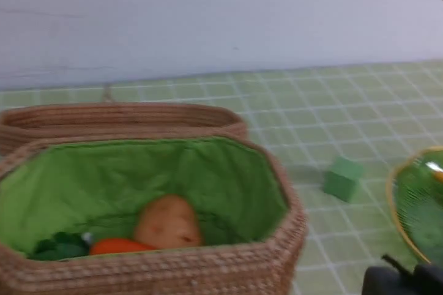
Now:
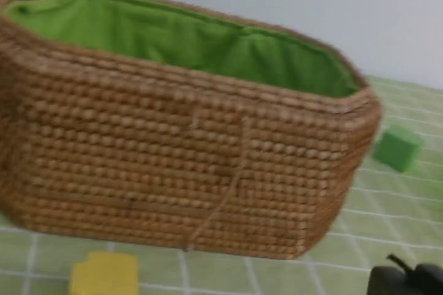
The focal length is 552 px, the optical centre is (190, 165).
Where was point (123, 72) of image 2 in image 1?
[93, 269]
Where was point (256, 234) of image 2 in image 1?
out of view
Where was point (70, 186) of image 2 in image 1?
out of view
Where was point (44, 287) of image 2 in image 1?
out of view
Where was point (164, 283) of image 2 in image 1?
out of view
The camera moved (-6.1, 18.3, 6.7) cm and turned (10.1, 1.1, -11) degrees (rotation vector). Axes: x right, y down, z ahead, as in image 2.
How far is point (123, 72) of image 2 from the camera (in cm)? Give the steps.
Match in image 1: (93, 269)
Lens distortion: small
Corrected for the turn = (93, 269) rotated by (-10.1, -1.1, 11) degrees = (49, 351)
Shift in y = 351 - 72 = 279 px
Pixels from centre = 351 - 165 = 186 px
Depth = (focal length * move down - pixels from centre * move ahead) / shift = (552 * 18.3 - 186 * 6.7) / 279 = (10101.6 - 1246.2) / 279 = 8855.4 / 279 = 31.7 cm
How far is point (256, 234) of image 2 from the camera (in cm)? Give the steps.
Match in image 1: out of view, so can't triangulate
Depth ≈ 37.4 cm
